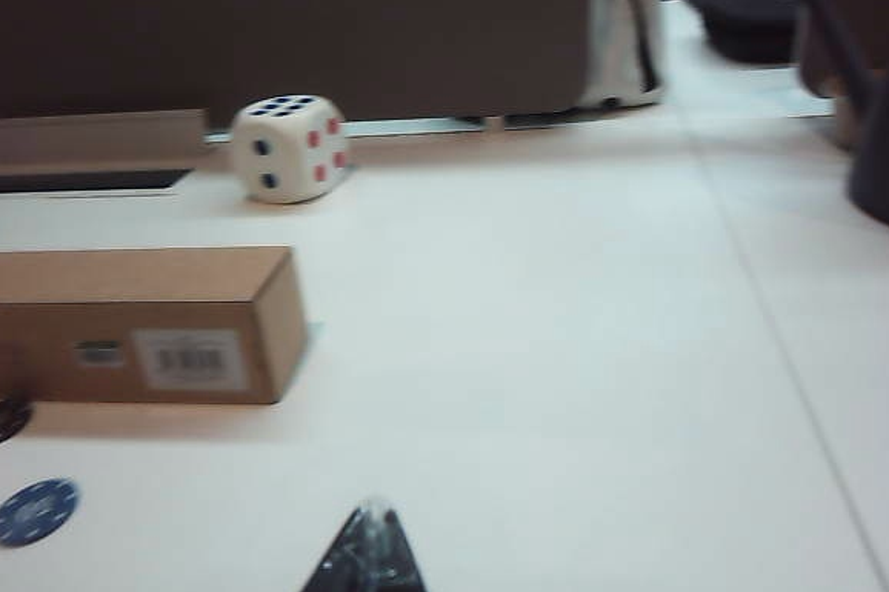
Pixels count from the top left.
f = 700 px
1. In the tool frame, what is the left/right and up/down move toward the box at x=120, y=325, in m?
Left: 0.169m and down: 0.157m
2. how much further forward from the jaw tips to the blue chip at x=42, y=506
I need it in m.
0.153m
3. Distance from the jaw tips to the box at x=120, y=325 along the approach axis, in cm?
23.5cm
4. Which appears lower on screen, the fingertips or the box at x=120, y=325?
The fingertips
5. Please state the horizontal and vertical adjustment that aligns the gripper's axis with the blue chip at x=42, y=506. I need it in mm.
Left: 184mm and down: 203mm
